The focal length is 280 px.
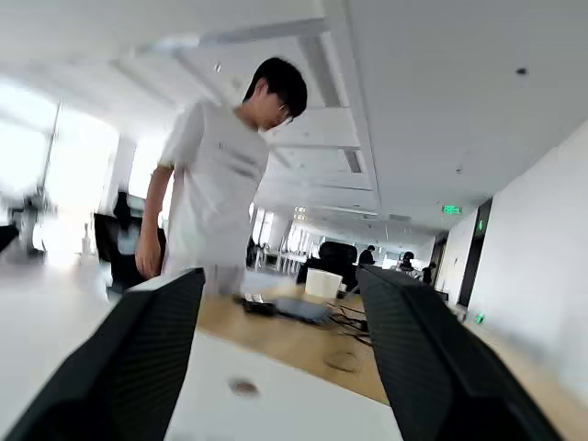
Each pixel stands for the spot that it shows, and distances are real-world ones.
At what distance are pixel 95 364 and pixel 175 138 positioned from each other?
988 mm

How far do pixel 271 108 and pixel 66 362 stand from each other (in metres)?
1.047

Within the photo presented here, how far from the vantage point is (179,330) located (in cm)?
8.1

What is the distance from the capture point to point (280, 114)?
1000 millimetres

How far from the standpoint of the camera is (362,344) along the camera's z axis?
2.388 feet

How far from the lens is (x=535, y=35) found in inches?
47.39

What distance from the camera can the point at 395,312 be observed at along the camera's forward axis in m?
0.072

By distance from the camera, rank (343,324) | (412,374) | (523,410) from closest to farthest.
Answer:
(523,410)
(412,374)
(343,324)

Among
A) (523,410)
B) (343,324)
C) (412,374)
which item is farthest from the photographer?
(343,324)

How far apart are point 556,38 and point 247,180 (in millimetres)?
1496

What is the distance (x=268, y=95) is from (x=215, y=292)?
71.1 cm

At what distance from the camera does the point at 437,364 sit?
0.188 feet

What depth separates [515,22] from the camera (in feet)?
3.844

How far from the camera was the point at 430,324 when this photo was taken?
0.204ft

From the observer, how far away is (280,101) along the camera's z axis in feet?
3.207

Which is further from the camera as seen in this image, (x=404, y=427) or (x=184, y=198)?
(x=184, y=198)

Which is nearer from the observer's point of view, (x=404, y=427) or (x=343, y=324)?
(x=404, y=427)

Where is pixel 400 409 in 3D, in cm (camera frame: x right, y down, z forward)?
(2.8, 4.4, 7.2)

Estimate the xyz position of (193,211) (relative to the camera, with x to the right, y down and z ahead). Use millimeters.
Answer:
(-326, -95, 928)

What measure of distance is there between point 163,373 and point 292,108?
1057 millimetres

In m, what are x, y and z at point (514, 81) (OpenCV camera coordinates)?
(1.186, -0.848, 1.474)

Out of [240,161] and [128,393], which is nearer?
[128,393]

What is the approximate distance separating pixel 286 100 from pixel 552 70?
1408mm
